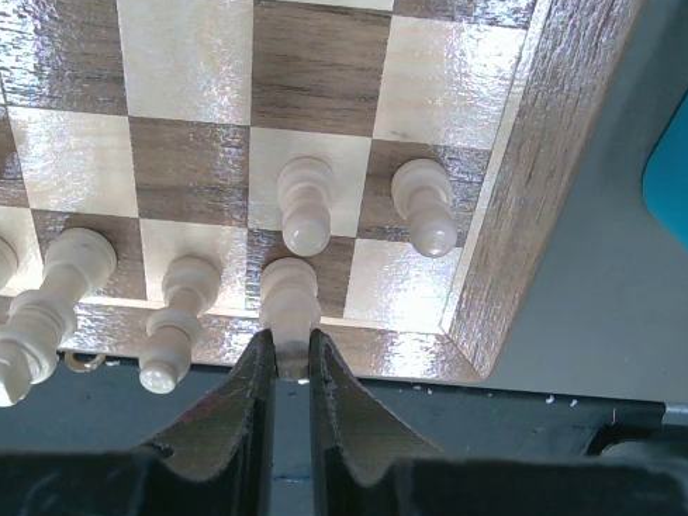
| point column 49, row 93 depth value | 13.1 centimetres |
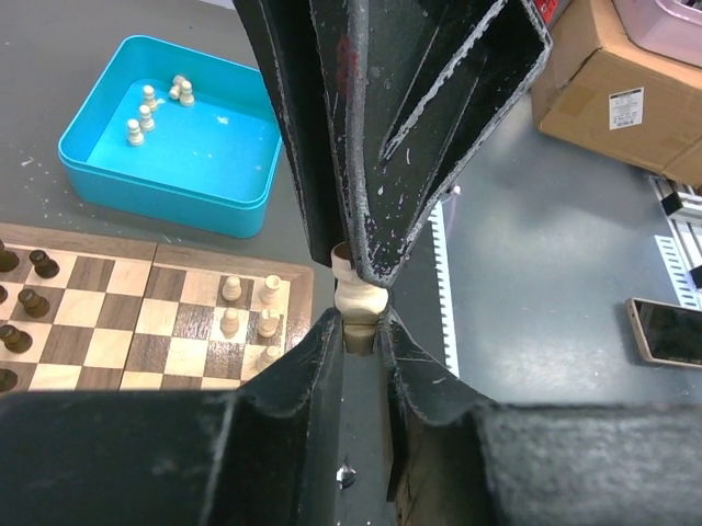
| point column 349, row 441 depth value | 37.1 centimetres |
